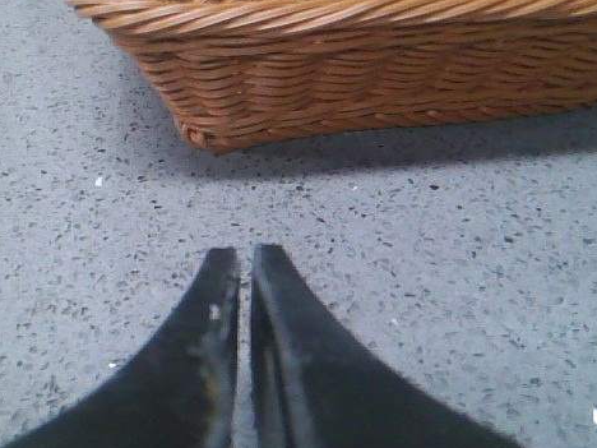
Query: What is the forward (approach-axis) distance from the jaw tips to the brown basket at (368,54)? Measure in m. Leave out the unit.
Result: 0.08
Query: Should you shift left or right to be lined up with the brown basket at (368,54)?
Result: right
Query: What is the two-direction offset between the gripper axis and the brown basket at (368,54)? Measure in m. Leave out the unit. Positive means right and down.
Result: 0.04, -0.03
